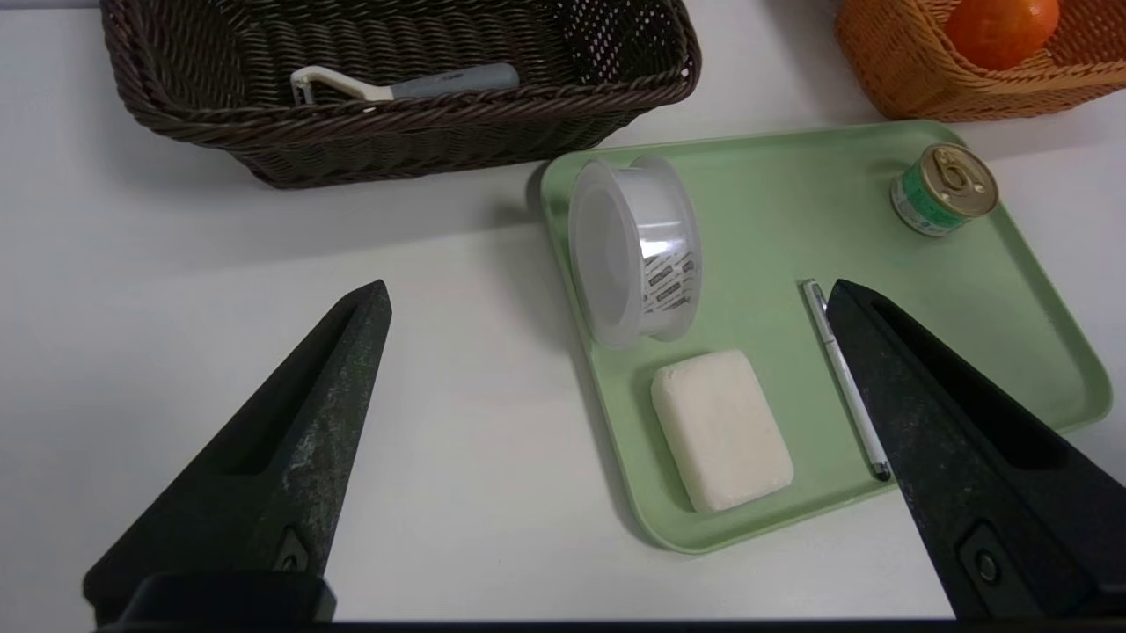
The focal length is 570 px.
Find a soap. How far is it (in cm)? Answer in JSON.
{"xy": [709, 401], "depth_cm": 32.5}
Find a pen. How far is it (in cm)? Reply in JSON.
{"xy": [811, 293], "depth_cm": 39.5}
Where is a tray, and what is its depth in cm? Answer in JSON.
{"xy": [787, 192], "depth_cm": 43.3}
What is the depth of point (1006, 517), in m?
0.071
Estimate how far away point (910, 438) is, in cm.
9.1
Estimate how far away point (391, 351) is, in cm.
33.3
